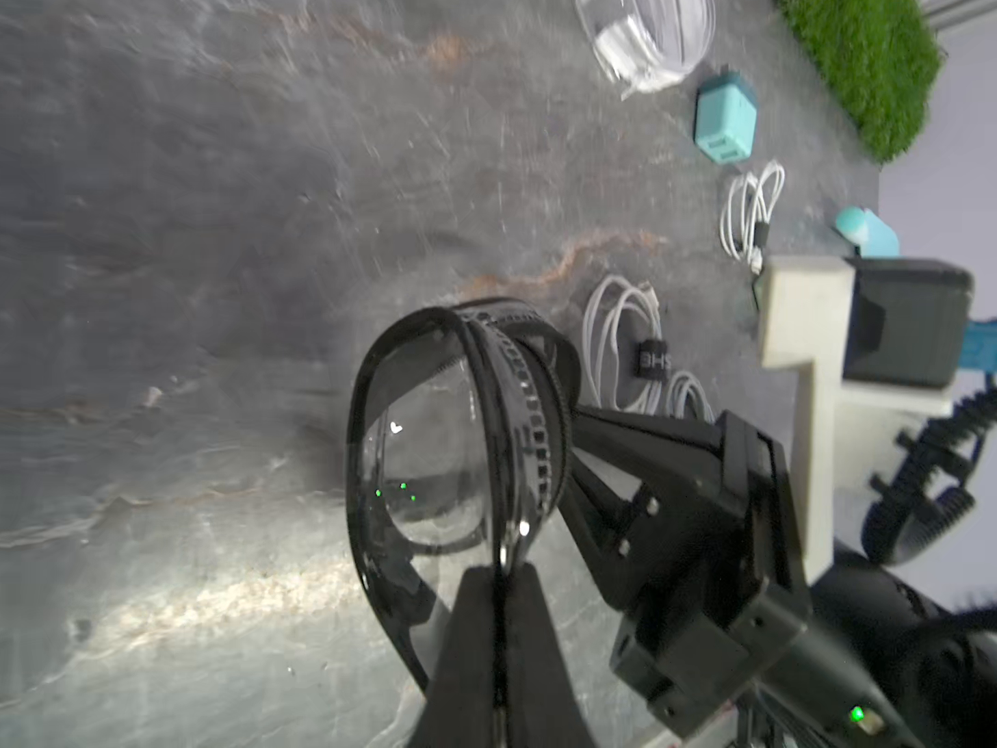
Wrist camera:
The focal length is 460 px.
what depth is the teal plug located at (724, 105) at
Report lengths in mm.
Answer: Estimated at 320 mm.
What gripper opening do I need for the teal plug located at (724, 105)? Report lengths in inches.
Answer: About 1.7 in, judging by the image.
